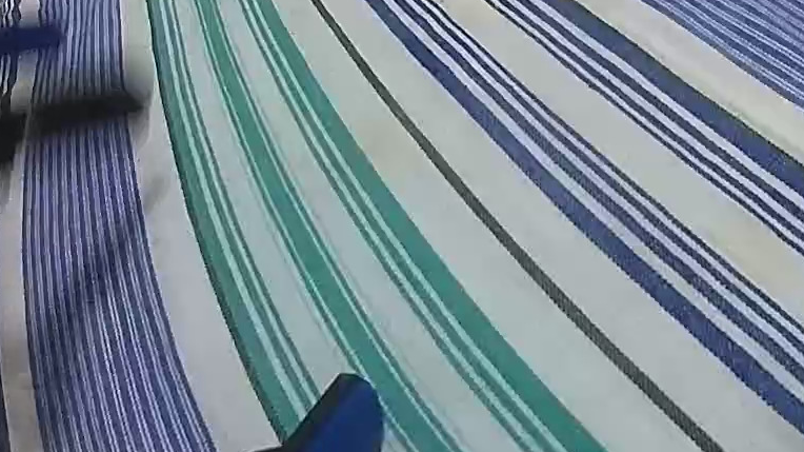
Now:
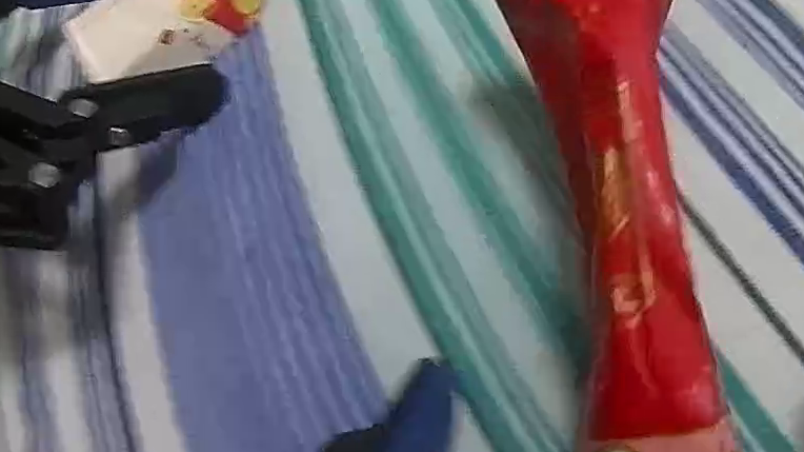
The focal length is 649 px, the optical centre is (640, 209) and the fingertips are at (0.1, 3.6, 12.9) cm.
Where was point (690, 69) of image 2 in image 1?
[536, 121]
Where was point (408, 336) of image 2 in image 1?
[255, 431]
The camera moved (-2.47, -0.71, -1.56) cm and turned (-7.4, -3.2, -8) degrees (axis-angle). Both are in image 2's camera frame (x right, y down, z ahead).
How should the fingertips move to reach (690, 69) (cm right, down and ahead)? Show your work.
Same point in image 1: (536, 121)
Lens distortion: small
Corrected for the turn = (536, 121) rotated by (7.4, 3.2, 8) degrees = (590, 23)
Parallax in x = 590 - 690 = -100 px
Pixels from centre = 590 - 640 = -50 px
Depth = (focal length * move right - pixels from centre * move ahead) / parallax = (649 * (-2.47) - (-50) * (-1.56)) / (-100) = (-1603.03 - 78) / (-100) = -1681.03 / (-100) = 16.8 cm
Right of the camera = (x - centre x) * depth / focal length = (690 - 640) * 16.8 / 649 = 1.3 cm
Down from the camera = (y - centre y) * depth / focal length = (69 - 209) * 16.8 / 649 = -3.6 cm
From the fingertips = (right, down, depth) - fingertips = (1.3, -3.6, 16.8) - (0.1, 3.6, 12.9) = (1.2, -7.2, 3.9) cm
Would the fingertips close on that exact spot? no
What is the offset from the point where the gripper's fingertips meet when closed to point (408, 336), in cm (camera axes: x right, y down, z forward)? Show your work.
Same point in image 1: (255, 431)
Lens distortion: too large to triangulate
Depth by eye: about 12.9 cm
Right of the camera: about -4.9 cm
Down from the camera: about 2.7 cm
From the fingertips = (right, down, depth) - fingertips = (-4.9, 2.7, 12.9) - (0.1, 3.6, 12.9) = (-5.0, -0.9, 0.0) cm
Would the fingertips close on that exact spot? no
